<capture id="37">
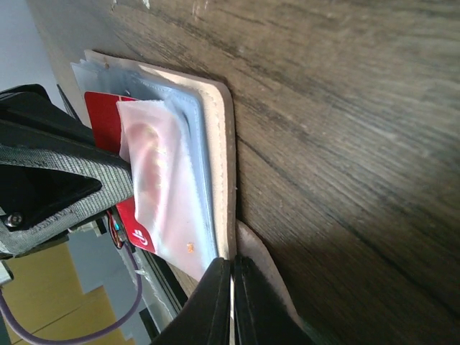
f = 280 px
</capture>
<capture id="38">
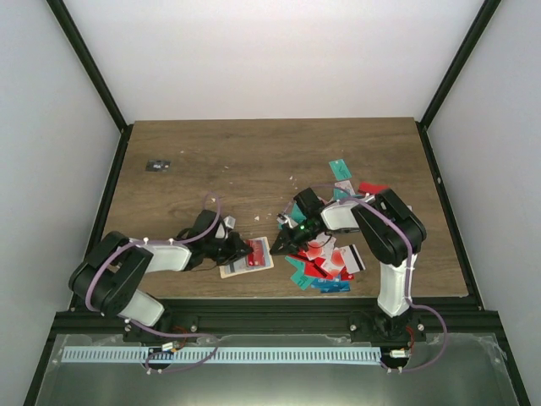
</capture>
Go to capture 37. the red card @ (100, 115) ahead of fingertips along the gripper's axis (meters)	0.04
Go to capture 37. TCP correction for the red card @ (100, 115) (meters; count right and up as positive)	-0.05, 0.05
